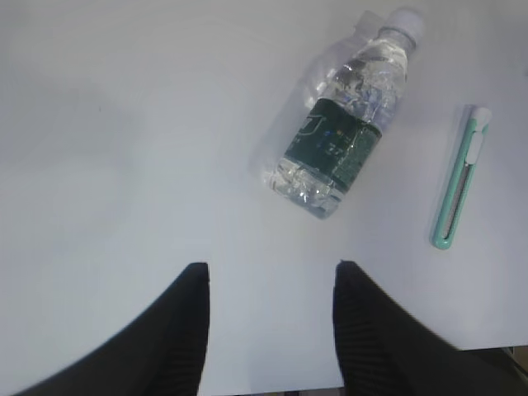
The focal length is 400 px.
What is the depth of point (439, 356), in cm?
7.2
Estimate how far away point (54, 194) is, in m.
0.363
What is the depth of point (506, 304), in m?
0.362
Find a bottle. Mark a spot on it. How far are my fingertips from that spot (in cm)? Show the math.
Where the fingertips would meet: pixel (271, 291), depth ≈ 12.0 cm
Bottle: pixel (323, 160), depth ≈ 30.5 cm
Ahead = object depth - fingertip depth = 30.5 - 12.0 = 18.5 cm
Right of the fingertips ≈ 4.3 cm
Down from the fingertips ≈ -5.0 cm
Distance = √(ahead² + right² + down²) = √(18.5² + 4.3² + (-5.0)²) = 19.6 cm
